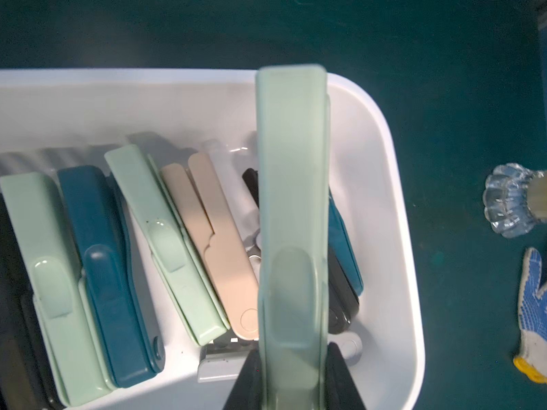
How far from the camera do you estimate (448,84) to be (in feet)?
0.882

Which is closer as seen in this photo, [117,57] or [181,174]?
[181,174]

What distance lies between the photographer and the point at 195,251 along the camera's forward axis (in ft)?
0.549

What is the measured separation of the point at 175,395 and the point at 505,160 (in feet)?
1.481

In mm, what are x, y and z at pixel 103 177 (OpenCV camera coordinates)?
(-112, -17, 161)

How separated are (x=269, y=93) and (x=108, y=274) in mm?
150

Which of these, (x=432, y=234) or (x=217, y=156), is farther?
(x=432, y=234)

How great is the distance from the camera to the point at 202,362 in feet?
0.568

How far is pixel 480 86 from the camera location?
28.2 cm

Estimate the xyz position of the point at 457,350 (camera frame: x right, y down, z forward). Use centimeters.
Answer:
(22.7, 16.8, 26.1)

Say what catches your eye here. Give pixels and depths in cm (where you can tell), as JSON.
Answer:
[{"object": "white storage box", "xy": [400, 212], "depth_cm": 15.8}, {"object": "pale green pruning pliers", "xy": [291, 212]}]

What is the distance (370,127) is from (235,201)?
0.120m

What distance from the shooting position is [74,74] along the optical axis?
0.395ft

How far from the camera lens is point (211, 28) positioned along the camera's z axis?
0.206 meters

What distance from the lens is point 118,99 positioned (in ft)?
0.440

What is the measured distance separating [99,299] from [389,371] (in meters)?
0.216

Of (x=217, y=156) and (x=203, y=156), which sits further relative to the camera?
(x=217, y=156)

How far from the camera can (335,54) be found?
0.234 m
